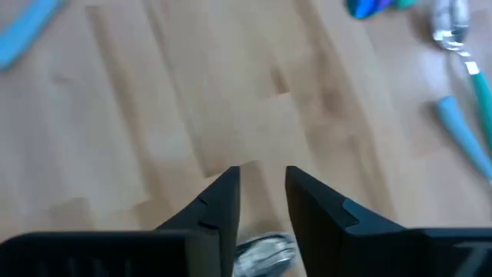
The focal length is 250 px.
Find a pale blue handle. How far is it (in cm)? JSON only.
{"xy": [19, 34], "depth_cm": 17.5}
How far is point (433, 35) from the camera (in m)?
0.232
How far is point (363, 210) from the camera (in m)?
0.069
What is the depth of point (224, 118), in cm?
20.0
